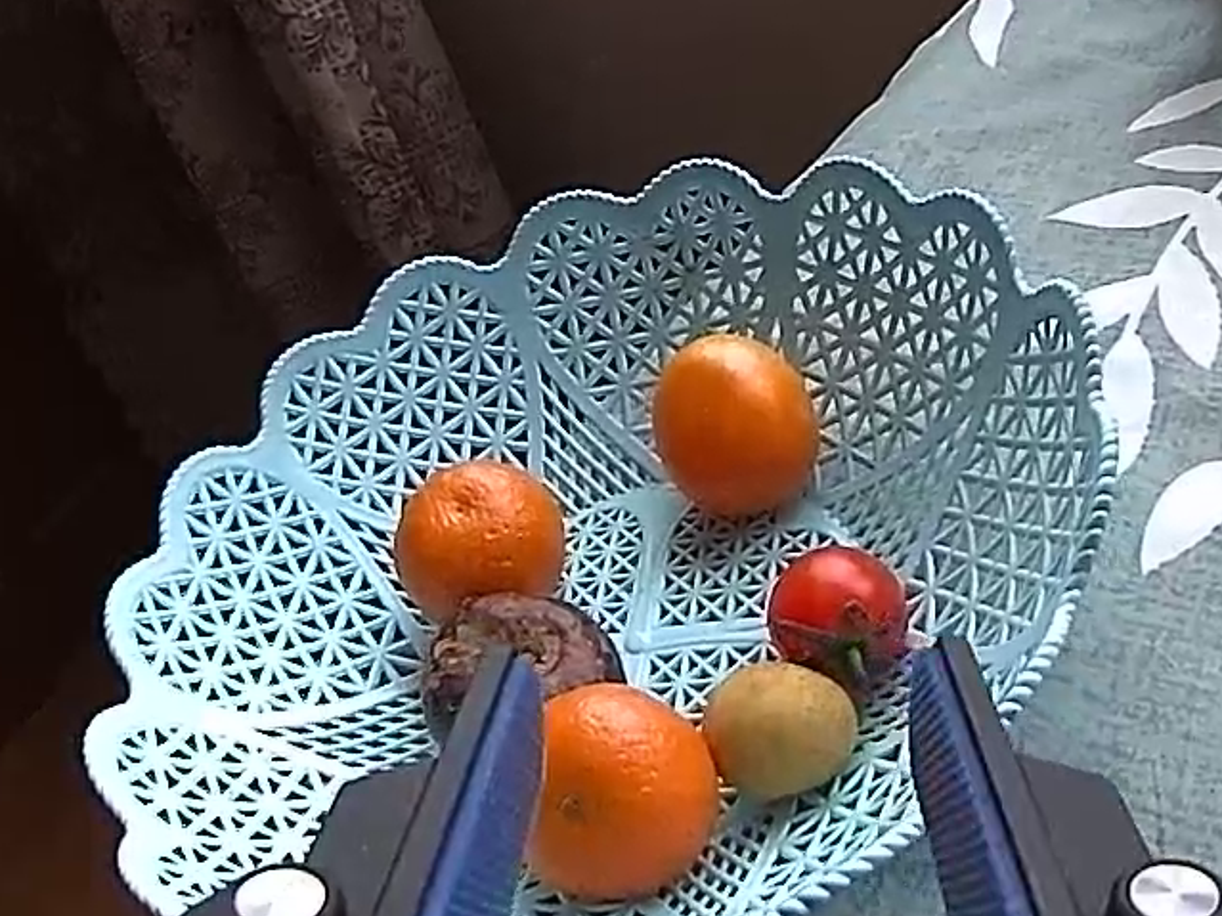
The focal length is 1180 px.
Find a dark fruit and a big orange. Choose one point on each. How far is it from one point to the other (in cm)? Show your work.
Dark fruit: pixel (519, 616), depth ≈ 23.5 cm
Big orange: pixel (731, 400), depth ≈ 25.8 cm
Difference across the image ≈ 6.2 cm
Depth difference = 25.8 - 23.5 = 2.3 cm
Straight-line distance = sqrt(difference across the image^2 + depth difference^2) = sqrt(6.2^2 + 2.3^2) = 6.6 cm
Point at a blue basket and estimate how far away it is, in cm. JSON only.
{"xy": [262, 643], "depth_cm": 25.5}
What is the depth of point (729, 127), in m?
0.872
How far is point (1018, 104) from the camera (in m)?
0.358
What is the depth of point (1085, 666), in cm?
21.4
